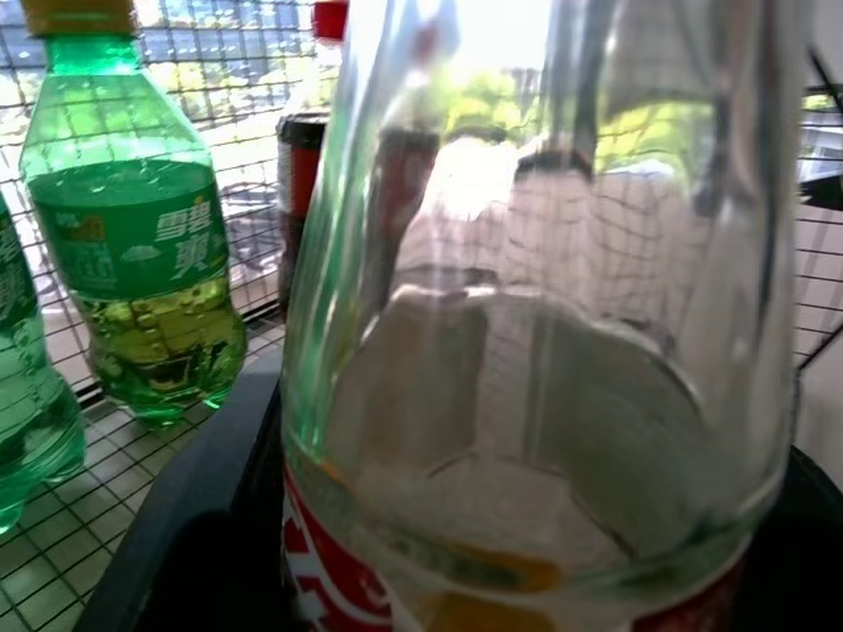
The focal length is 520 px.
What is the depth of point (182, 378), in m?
0.215
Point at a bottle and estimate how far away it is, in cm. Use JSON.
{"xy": [124, 273], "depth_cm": 18.3}
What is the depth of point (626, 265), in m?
0.066
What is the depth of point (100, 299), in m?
0.188
